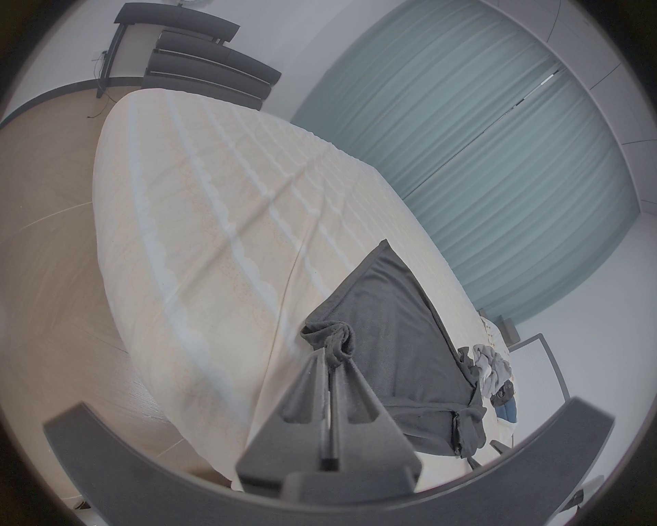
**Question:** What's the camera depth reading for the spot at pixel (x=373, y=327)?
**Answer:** It's about 21.9 centimetres away.

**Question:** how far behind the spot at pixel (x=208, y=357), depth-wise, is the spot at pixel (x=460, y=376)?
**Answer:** Just about 22.5 centimetres.

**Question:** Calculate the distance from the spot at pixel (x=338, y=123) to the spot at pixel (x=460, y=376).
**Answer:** They're about 221.0 centimetres apart.

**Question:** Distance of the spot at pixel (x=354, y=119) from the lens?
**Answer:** The camera is 150.6 centimetres from the spot at pixel (x=354, y=119).

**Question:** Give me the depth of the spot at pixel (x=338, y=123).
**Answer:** Roughly 160.5 centimetres.

